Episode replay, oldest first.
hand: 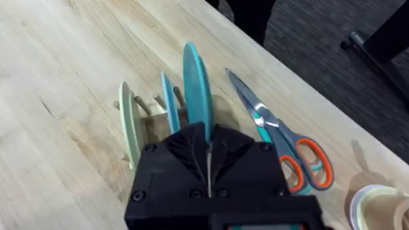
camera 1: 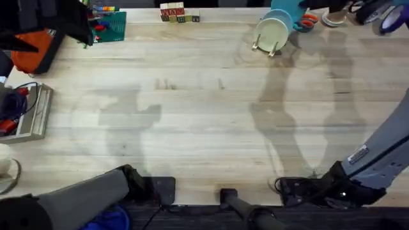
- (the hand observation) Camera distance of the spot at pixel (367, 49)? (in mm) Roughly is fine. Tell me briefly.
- About 1229 mm from the camera.
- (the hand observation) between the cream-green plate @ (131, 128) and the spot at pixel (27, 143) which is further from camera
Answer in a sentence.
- It's the spot at pixel (27, 143).
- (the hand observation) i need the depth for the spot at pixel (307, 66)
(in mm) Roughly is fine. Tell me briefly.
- Close to 1318 mm.
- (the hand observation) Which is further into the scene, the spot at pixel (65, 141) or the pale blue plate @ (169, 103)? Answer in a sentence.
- The spot at pixel (65, 141) is farther.
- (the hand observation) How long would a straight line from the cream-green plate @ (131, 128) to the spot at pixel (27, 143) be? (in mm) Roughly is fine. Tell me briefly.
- Roughly 229 mm in a straight line.
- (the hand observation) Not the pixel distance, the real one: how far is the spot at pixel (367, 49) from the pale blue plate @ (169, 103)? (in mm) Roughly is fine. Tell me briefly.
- Estimated: 1369 mm.
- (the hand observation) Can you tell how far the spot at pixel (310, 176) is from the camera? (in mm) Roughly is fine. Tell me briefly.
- Estimated at 293 mm.
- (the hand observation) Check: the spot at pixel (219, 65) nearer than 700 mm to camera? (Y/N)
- Y
